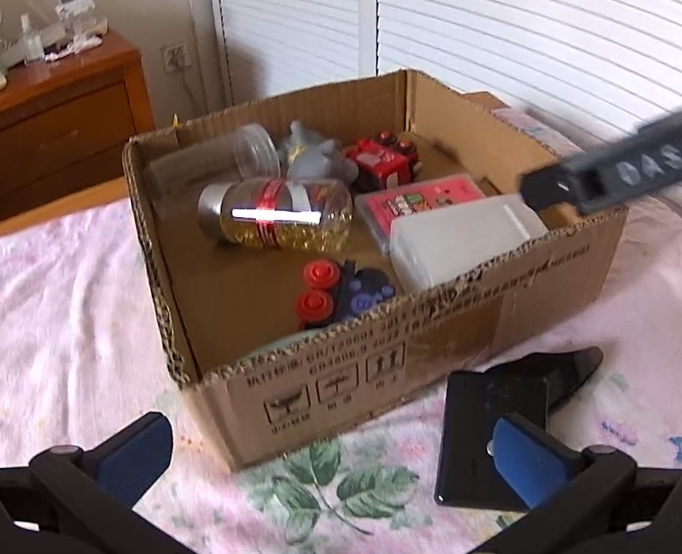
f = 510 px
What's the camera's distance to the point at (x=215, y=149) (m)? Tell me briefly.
From the viewpoint of this photo, the point at (x=215, y=149) is 0.355 m away.
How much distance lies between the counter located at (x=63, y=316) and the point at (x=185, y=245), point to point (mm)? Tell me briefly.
The distance of the counter located at (x=63, y=316) from the point at (x=185, y=245) is about 101 mm.
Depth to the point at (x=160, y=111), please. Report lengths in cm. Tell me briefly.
The point at (x=160, y=111) appears at a camera distance of 148.1 cm.
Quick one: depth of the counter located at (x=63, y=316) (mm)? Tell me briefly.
The counter located at (x=63, y=316) is at a depth of 317 mm.
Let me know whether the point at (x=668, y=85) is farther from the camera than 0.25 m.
Yes
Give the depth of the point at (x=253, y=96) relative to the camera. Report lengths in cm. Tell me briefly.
The estimated depth of the point at (x=253, y=96) from the camera is 140.1 cm.
